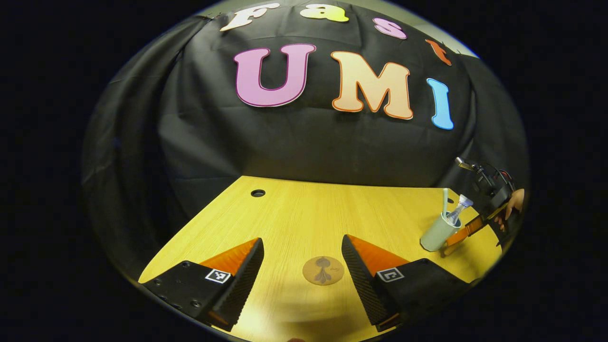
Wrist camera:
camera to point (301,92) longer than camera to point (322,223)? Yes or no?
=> Yes.
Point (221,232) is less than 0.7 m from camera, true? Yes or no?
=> Yes.
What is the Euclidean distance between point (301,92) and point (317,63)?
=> Approx. 0.144 m.
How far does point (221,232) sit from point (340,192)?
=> Approx. 0.430 m.
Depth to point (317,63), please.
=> Approx. 0.400 m.
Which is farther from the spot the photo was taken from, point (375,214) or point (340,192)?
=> Point (340,192).
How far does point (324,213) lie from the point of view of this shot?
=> Approx. 0.422 m.
